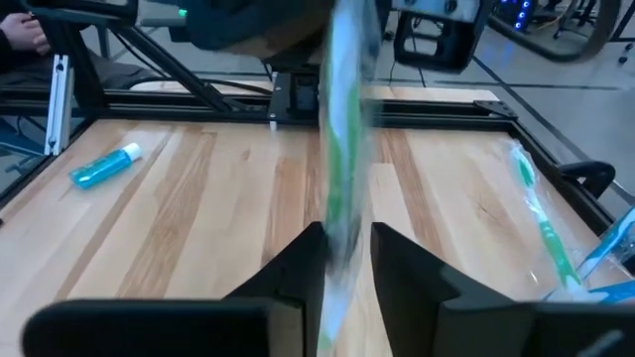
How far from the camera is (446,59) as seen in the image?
0.524 feet

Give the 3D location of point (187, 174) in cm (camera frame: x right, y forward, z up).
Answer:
(-18.3, 45.0, 0.7)

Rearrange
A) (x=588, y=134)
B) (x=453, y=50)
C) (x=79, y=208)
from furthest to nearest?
(x=588, y=134)
(x=79, y=208)
(x=453, y=50)

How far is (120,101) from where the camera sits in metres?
0.576

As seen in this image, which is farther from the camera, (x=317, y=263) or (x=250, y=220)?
(x=250, y=220)

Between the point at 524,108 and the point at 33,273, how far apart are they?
303.5cm

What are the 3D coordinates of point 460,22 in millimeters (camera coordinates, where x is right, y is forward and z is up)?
(66, 147, 73)

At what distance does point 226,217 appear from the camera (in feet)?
1.280

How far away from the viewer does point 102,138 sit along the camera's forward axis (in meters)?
0.509

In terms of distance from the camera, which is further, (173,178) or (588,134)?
(588,134)

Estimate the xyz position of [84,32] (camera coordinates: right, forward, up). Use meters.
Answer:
(-0.354, 0.484, 0.224)

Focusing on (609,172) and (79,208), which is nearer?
(79,208)

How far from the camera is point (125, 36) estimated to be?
1.540 feet

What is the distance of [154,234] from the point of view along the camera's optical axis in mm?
365

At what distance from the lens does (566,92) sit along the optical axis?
2.812m

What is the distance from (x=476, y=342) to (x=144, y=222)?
402mm

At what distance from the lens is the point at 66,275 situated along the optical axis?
32.0 cm

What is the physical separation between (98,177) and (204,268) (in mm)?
214

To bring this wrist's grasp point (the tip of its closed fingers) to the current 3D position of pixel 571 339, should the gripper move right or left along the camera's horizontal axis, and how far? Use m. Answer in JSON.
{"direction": "right", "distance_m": 0.018}

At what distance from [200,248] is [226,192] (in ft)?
0.303

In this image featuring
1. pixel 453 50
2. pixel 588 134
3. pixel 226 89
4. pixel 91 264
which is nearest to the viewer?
pixel 453 50

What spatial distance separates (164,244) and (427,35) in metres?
0.331

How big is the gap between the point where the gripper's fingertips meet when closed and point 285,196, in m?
0.318

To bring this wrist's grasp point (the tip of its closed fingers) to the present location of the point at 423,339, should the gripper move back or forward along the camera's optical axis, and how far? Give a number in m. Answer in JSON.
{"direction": "back", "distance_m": 0.044}

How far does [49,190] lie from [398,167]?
47.4 cm

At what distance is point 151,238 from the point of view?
14.17 inches

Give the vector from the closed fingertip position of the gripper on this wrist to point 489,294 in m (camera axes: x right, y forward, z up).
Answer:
(0.022, -0.048, -0.003)
